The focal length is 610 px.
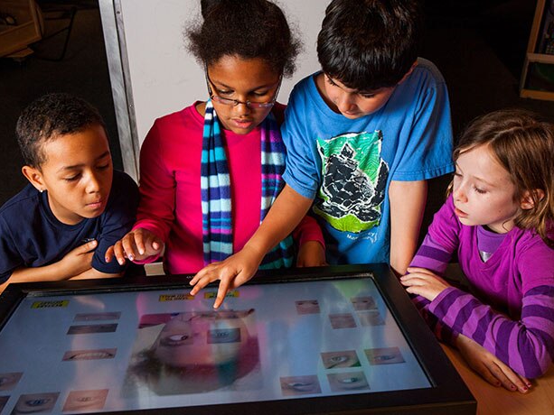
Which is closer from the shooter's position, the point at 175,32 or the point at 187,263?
the point at 187,263

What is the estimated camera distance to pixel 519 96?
433 centimetres

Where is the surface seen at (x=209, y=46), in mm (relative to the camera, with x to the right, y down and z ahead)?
(-126, -301, 1135)

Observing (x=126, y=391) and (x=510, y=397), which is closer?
(x=126, y=391)

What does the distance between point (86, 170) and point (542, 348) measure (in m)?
0.87

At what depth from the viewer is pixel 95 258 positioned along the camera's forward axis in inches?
49.8

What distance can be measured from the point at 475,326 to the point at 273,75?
1.90 feet

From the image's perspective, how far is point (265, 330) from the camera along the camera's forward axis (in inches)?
38.1

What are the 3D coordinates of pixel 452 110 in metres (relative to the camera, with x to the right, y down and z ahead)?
(1.15, -0.64, 4.00)

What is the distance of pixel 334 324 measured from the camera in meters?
0.98

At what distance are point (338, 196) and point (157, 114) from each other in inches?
48.6

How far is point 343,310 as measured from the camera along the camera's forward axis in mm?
1012

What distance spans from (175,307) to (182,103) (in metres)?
1.43

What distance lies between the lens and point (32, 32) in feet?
16.8

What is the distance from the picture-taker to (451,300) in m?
1.10

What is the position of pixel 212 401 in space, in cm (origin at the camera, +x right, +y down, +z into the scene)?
(-9, 26, 82)

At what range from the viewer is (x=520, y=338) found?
3.35 feet

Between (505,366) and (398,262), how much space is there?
1.08 feet

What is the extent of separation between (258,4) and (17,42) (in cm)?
443

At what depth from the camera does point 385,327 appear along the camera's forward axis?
967 mm

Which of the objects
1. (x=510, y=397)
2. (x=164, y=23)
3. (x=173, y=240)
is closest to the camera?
(x=510, y=397)

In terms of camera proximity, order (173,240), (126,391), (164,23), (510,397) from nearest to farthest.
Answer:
1. (126,391)
2. (510,397)
3. (173,240)
4. (164,23)

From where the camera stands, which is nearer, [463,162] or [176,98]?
[463,162]
